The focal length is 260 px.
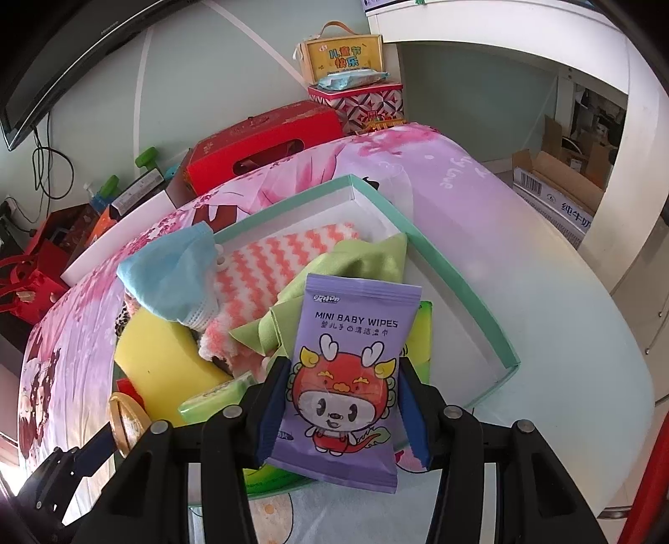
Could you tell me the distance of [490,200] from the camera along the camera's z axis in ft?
0.77

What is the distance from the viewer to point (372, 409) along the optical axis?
10.2cm

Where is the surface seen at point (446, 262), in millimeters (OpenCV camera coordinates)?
(72, -22, 161)

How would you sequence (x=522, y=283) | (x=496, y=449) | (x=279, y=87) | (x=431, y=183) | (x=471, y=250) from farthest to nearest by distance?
1. (x=279, y=87)
2. (x=431, y=183)
3. (x=471, y=250)
4. (x=522, y=283)
5. (x=496, y=449)

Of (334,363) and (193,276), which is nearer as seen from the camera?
(334,363)

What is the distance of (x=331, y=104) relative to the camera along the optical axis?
471mm

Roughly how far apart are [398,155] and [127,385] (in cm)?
40.1

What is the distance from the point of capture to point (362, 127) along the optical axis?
0.53 metres

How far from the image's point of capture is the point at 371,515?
106mm

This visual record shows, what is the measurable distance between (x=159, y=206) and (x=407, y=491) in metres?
0.56

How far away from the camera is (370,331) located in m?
0.12

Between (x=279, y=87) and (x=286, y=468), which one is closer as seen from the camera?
(x=286, y=468)

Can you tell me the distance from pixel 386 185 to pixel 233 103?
599 millimetres

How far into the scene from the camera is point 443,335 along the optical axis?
16.0 cm

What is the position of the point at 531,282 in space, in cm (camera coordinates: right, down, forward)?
(16.0, -1.1, 17.0)

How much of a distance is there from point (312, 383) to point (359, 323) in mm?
35

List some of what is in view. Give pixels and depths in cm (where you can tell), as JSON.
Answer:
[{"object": "teal-rimmed white tray", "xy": [468, 288], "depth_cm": 14.6}, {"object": "purple baby wipes pack", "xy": [351, 368], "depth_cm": 11.1}, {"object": "cardboard box", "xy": [560, 184]}]

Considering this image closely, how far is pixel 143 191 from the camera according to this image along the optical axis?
1.402 ft
